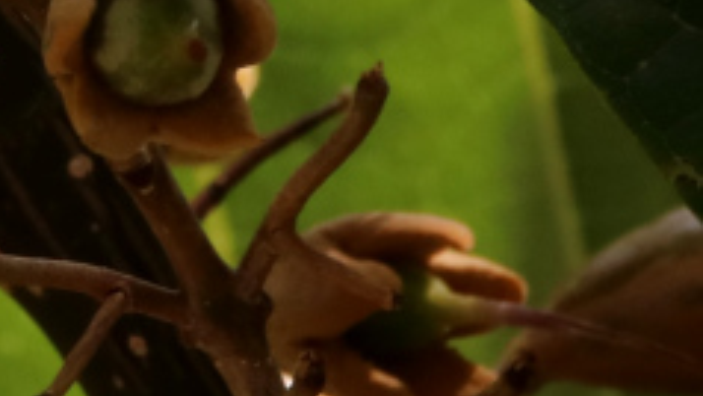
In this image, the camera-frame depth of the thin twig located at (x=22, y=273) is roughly 0.190m.
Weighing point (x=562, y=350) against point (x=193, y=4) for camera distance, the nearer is point (x=193, y=4).
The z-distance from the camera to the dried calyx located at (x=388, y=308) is 0.213m.
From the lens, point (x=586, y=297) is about 0.231m away.
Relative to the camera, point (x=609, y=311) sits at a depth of 0.229m.
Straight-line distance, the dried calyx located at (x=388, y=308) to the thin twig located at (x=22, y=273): 0.031m.
